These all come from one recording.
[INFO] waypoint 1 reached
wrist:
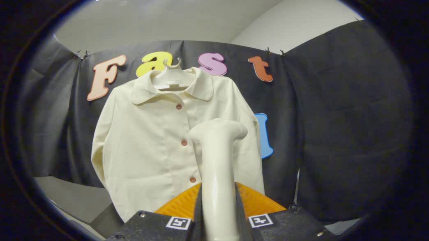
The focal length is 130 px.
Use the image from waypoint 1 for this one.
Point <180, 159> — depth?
11.4 in
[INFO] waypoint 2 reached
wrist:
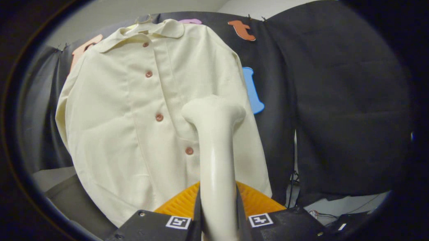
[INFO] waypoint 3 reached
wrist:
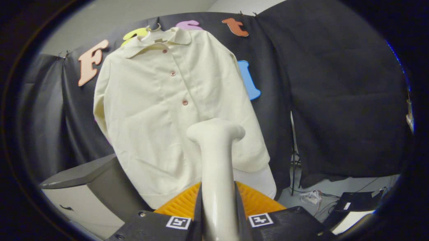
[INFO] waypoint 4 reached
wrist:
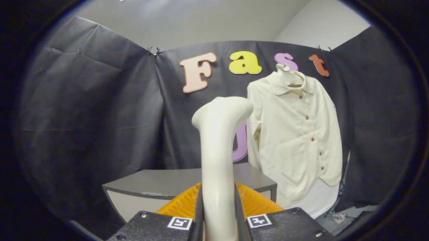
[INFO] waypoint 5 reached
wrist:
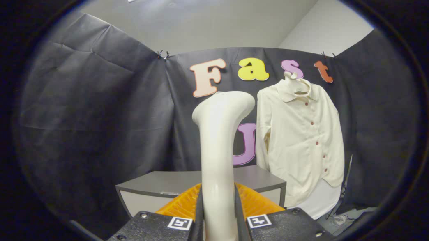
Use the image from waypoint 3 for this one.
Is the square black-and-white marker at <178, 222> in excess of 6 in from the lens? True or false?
false
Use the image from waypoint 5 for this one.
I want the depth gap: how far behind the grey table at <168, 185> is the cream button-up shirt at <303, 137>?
3.1 in
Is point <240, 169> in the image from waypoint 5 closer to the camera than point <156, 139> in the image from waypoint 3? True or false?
false
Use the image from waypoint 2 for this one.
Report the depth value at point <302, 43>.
24.9 in
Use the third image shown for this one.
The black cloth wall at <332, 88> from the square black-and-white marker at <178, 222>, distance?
39.0 in
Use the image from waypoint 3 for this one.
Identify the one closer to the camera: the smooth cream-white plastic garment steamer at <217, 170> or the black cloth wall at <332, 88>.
the smooth cream-white plastic garment steamer
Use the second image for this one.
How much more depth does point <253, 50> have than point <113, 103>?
23.6 in
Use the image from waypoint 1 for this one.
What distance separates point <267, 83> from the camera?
37.1 in
